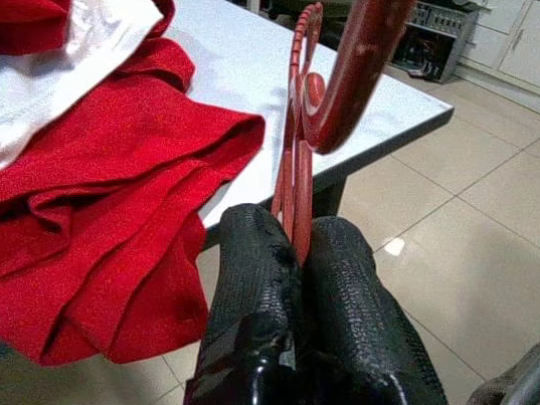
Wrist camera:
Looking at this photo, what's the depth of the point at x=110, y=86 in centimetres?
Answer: 27.3cm
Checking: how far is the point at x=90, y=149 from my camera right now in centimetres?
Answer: 20.8cm
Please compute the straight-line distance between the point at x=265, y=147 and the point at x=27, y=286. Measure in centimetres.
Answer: 15.4cm
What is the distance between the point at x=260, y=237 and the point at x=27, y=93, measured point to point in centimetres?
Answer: 21.9cm
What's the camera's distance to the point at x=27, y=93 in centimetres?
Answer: 23.1cm
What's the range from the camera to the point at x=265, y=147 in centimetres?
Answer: 26.0cm
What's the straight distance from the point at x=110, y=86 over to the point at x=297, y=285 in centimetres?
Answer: 25.1cm
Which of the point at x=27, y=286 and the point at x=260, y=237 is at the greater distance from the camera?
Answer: the point at x=27, y=286
